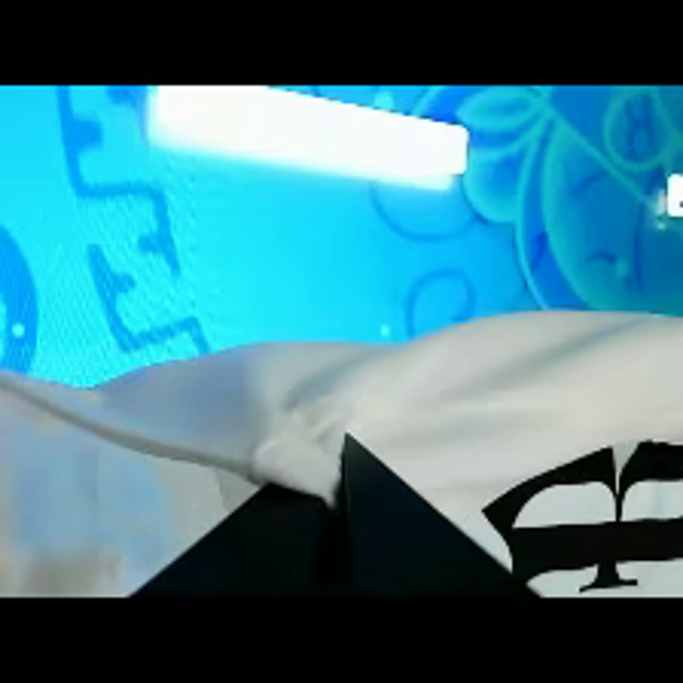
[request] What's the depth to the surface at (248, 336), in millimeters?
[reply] 300 mm
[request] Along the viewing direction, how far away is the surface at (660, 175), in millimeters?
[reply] 374 mm
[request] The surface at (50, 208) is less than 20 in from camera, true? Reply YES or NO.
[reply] YES
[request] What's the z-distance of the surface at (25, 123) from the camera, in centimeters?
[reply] 26.5 cm
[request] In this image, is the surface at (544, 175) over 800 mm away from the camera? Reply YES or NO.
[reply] NO
